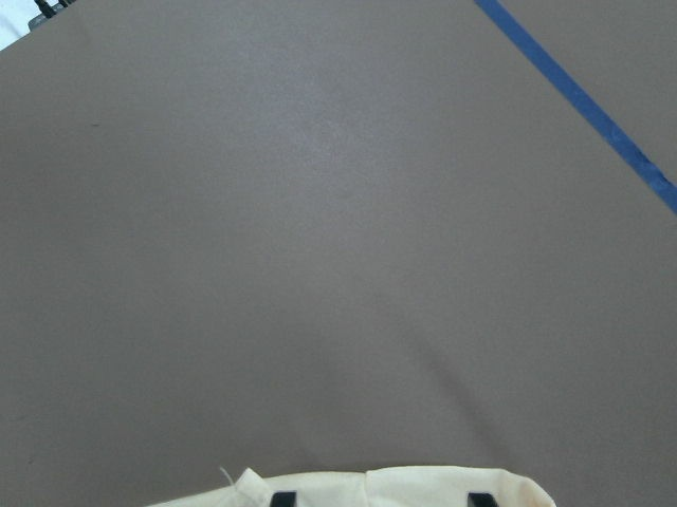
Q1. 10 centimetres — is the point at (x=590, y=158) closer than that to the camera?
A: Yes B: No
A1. B

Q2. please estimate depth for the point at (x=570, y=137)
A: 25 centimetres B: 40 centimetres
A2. A

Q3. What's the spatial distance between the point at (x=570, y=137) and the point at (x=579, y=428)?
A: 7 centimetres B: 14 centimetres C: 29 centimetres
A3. B

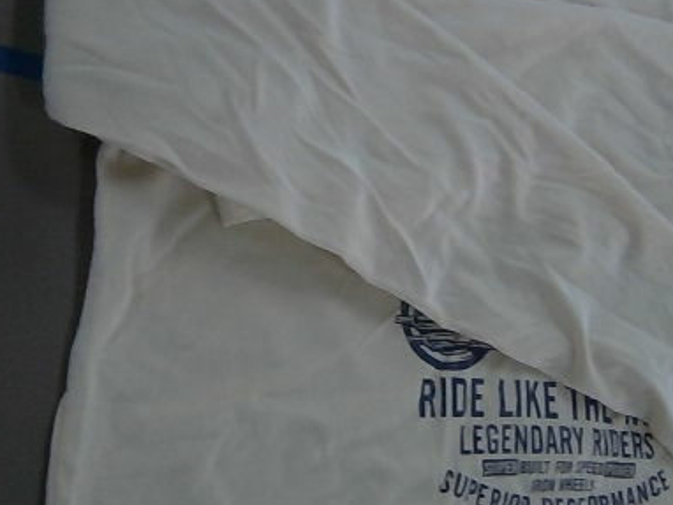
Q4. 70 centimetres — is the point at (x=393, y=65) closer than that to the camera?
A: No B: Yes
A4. B

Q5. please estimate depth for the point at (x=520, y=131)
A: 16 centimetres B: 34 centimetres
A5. B

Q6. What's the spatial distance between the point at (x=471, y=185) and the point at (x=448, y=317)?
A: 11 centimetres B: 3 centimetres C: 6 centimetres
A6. C

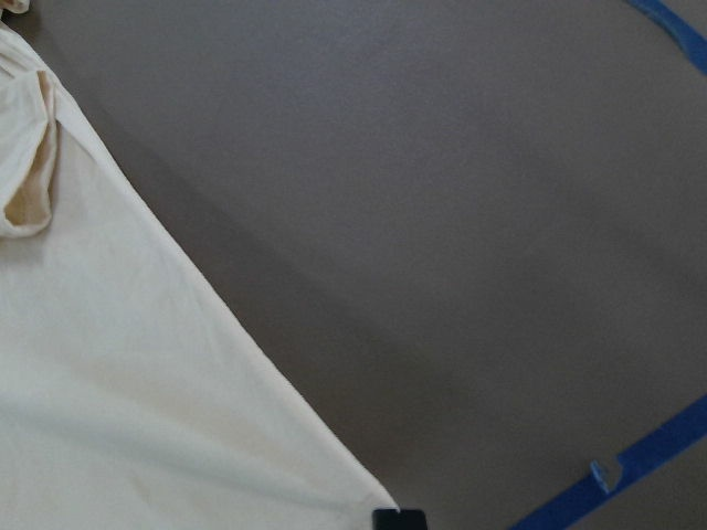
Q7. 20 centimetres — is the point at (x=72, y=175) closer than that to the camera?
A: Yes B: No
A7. B

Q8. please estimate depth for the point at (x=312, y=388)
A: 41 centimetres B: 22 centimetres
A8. B

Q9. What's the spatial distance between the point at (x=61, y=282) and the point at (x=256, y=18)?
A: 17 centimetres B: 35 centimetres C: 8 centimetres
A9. A

